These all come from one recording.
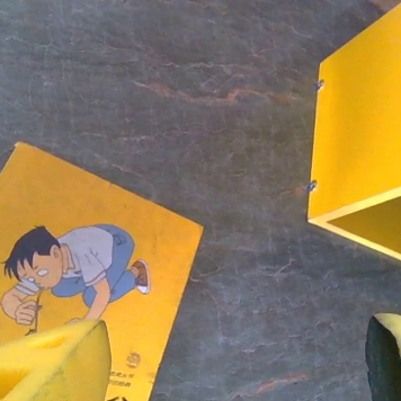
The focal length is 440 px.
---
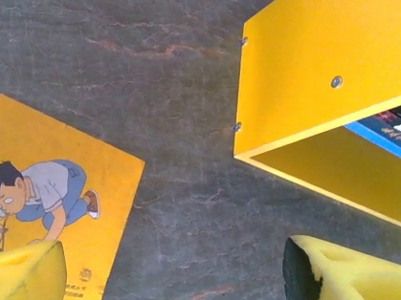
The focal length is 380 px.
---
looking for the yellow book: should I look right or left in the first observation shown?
left
